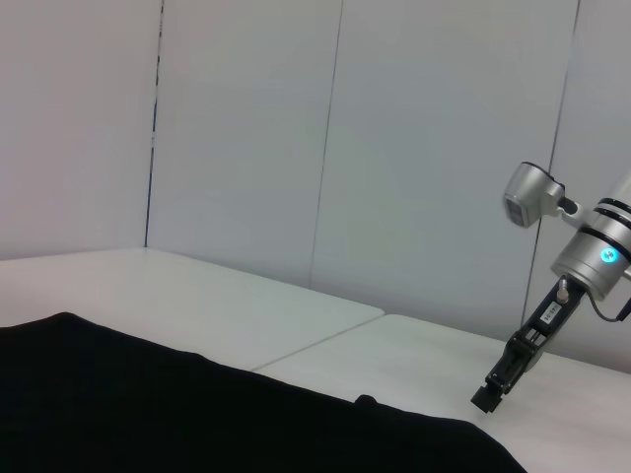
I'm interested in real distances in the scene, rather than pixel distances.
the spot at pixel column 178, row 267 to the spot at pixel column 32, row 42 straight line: 43.8 cm
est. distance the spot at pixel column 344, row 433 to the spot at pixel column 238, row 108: 72.3 cm
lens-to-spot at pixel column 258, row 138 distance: 109.0 cm
